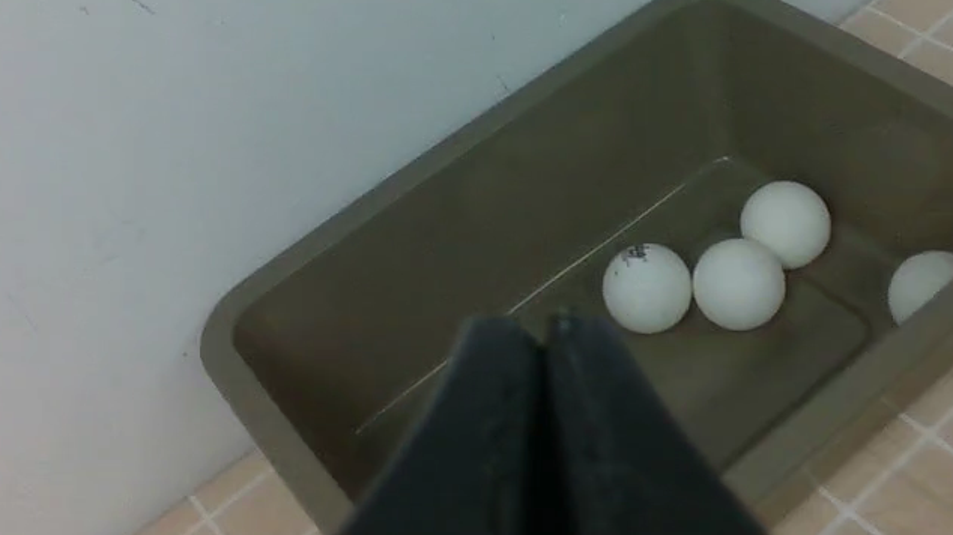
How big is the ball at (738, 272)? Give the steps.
Physical size ≈ 3.9 cm
Edges: (738, 239), (738, 329)
Apparent size = 329 - 239 = 90 px
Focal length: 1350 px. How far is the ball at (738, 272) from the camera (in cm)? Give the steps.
Depth = focal length × physical size / apparent size = 1350 × 3.9 / 90 = 58.5 cm
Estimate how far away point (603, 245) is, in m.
0.660
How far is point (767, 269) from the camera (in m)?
0.591
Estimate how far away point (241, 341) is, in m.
0.554
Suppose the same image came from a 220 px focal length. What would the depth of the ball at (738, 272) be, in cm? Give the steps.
Depth = focal length × physical size / apparent size = 220 × 3.9 / 90 = 9.5 cm
